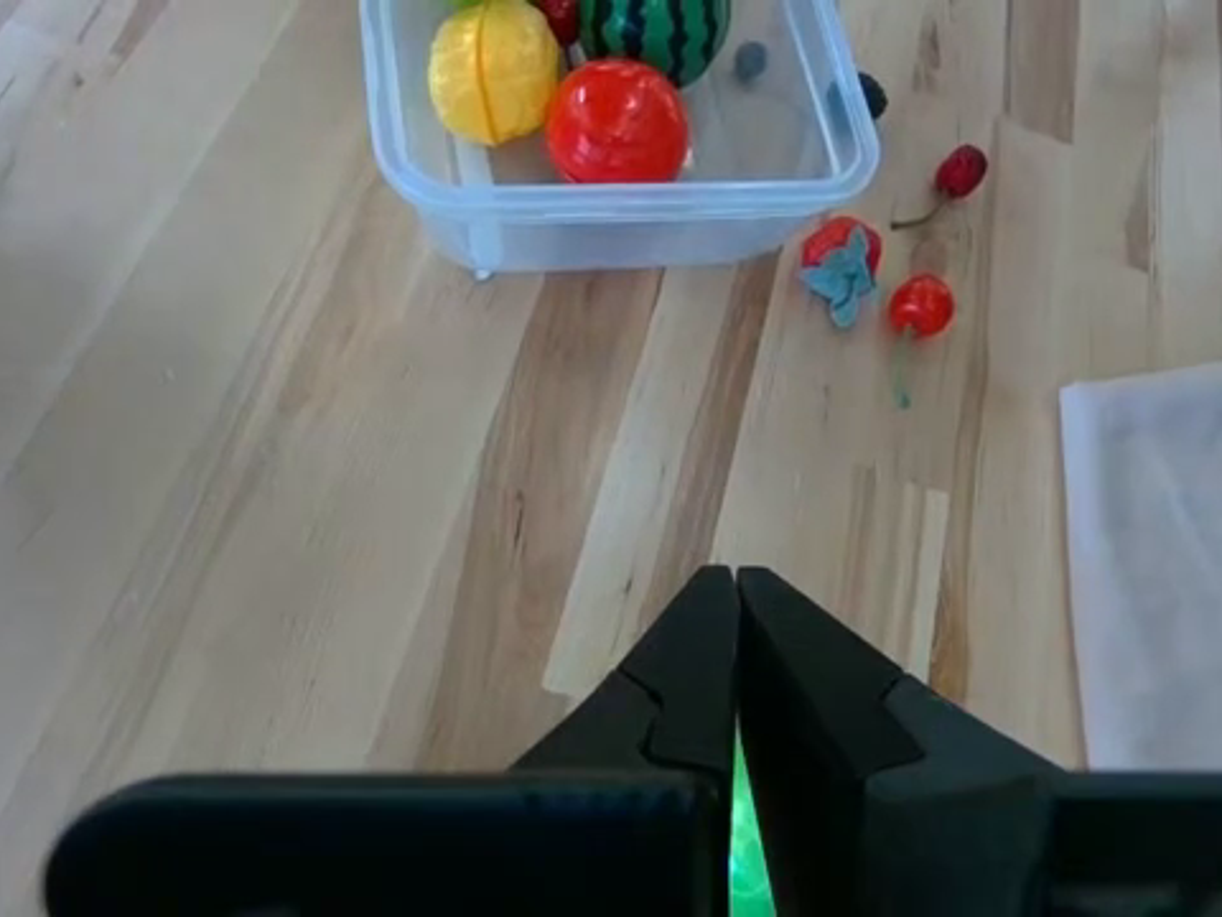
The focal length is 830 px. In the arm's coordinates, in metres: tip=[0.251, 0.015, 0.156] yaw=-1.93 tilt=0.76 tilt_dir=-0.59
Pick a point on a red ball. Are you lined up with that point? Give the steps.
Red ball: pixel (619, 123)
Going straight down, the gripper lands at: (598, 723)
Offset right in the picture ≈ -0.003 m
Offset up in the picture ≈ 0.207 m
Picture right, in the arm's axes = (cos(yaw), sin(yaw)) = (cos(-1.93), sin(-1.93)) = (-0.352, -0.936)
Picture up, in the arm's axes = (-sin(yaw), cos(yaw)) = (0.936, -0.352)
Move = offset right × picture right + offset up × picture up = -0.003 × (-0.352, -0.936) + 0.207 × (0.936, -0.352) = (0.195, -0.070) m
Target = tip + move = (0.251, 0.015) + (0.195, -0.070) = (0.446, -0.055) m
Distance to move = √(0.195² + (-0.070)²) = 0.207 m
Lined up (within 0.02 m)? 0.207 ≥ 0.02, so no
